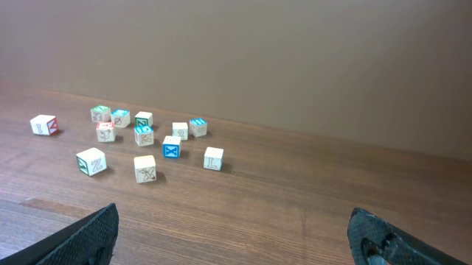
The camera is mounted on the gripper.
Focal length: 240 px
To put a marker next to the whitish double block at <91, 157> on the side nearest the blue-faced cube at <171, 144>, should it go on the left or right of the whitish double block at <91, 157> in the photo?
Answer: Right.
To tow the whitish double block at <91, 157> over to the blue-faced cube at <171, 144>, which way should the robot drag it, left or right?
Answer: Right.
